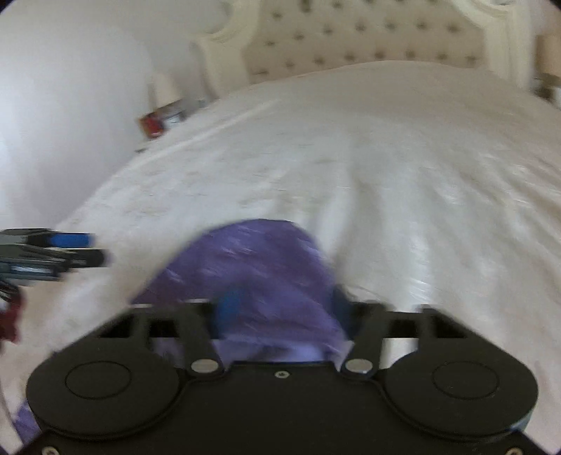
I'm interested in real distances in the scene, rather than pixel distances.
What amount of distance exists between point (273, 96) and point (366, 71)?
0.416m

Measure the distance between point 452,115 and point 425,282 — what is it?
1.728ft

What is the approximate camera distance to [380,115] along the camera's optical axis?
57.9 cm

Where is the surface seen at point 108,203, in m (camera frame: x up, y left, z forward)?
(0.095, 0.501, 0.606)

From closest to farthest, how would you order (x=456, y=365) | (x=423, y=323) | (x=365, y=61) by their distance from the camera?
(x=456, y=365), (x=423, y=323), (x=365, y=61)

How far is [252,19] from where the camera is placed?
1.055 m

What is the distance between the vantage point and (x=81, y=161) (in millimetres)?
1212

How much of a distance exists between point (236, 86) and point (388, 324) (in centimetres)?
165.3

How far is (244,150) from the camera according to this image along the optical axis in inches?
23.77

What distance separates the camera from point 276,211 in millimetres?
388

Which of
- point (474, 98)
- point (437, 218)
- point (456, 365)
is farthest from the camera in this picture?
point (474, 98)

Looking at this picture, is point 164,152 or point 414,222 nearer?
point 414,222

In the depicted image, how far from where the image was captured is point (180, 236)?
402mm

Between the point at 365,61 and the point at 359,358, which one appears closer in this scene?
the point at 359,358

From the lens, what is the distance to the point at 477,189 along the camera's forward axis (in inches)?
11.94

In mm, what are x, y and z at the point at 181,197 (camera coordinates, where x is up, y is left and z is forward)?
(83, 216, 505)

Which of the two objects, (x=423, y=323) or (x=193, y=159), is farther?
(x=193, y=159)

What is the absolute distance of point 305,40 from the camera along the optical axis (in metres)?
1.067

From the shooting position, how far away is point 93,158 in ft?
4.198

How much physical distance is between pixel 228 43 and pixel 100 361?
1674mm

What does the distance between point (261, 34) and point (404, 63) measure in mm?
785

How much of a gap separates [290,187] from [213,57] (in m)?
1.421

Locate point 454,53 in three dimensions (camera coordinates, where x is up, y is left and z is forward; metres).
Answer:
(0.869, -0.796, 0.794)
